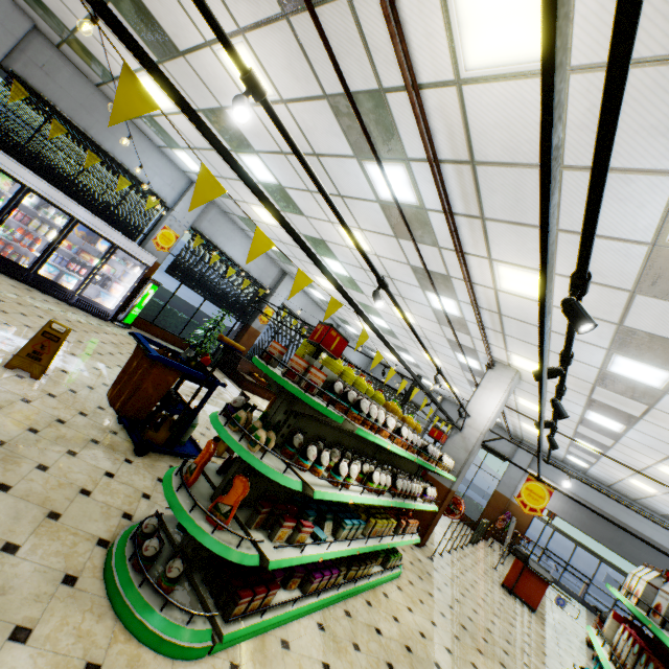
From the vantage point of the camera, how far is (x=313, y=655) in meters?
2.98

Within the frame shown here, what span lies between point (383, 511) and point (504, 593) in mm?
7092

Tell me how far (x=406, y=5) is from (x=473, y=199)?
2.12 meters

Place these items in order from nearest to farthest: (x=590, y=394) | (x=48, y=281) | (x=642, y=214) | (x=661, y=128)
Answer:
1. (x=661, y=128)
2. (x=642, y=214)
3. (x=590, y=394)
4. (x=48, y=281)

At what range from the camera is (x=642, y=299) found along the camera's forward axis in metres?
4.05

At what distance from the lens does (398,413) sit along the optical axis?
5.25 metres

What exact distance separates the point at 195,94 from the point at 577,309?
6961 millimetres

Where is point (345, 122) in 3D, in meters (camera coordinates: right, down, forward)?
(0.14, -2.77, 4.37)

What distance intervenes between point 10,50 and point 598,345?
13097mm

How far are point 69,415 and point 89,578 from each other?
7.89 ft

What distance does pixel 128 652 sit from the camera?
2.10m

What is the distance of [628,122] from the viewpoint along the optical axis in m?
2.57

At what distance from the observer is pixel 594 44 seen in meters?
2.29

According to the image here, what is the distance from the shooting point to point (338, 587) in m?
3.88

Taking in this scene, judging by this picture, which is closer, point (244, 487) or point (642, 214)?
point (244, 487)

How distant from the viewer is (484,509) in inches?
632

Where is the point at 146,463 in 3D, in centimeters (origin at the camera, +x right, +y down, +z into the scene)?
(-234, 161, 418)

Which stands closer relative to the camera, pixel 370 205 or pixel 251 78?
pixel 251 78

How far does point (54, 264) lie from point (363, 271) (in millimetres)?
7728

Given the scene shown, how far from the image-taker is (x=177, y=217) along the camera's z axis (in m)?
10.7

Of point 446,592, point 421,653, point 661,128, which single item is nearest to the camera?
point 661,128

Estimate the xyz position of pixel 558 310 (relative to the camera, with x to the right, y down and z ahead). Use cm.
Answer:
(353, -37, 527)

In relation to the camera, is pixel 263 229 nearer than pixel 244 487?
No
